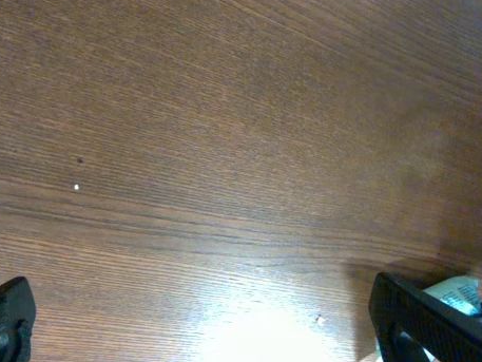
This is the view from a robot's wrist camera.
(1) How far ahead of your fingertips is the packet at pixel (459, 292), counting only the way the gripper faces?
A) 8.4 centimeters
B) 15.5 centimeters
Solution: B
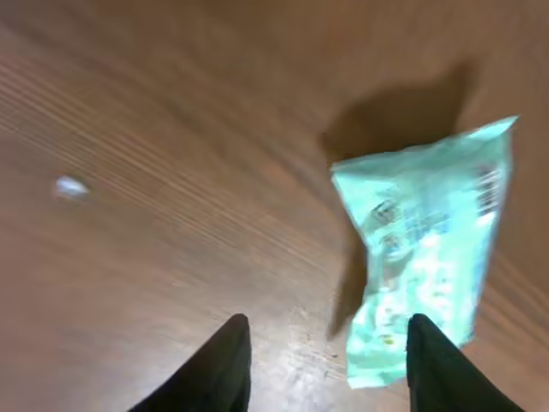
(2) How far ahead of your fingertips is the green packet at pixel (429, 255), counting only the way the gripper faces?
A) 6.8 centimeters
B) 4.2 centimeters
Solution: A
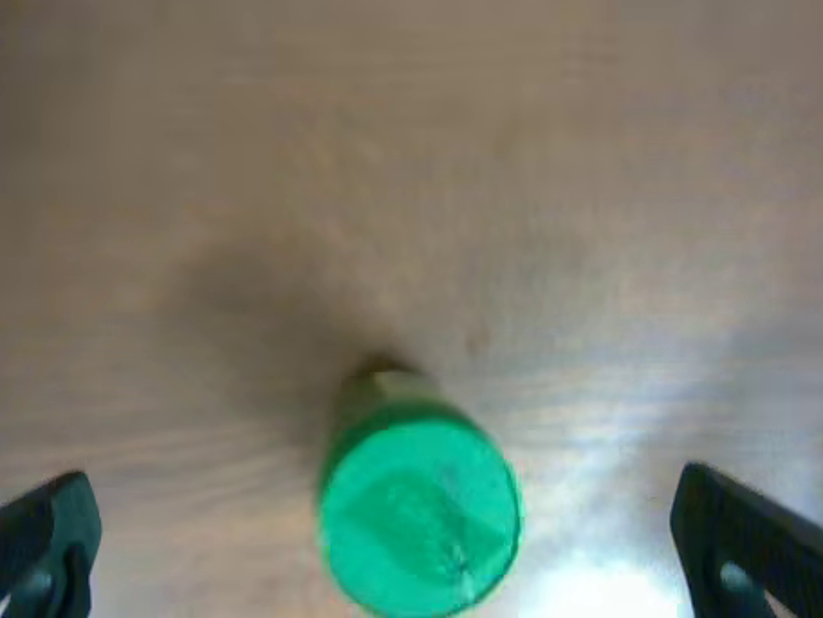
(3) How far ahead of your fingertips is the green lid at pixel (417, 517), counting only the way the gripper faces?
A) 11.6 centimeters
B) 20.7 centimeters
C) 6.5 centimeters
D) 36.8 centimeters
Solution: C
